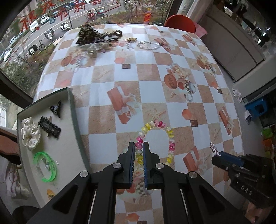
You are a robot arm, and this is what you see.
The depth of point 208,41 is 111.3 cm.
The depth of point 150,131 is 24.2 cm.
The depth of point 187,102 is 27.9 cm.
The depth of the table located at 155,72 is 29.3 cm.
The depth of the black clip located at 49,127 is 19.3 cm.
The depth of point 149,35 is 35.5 cm.
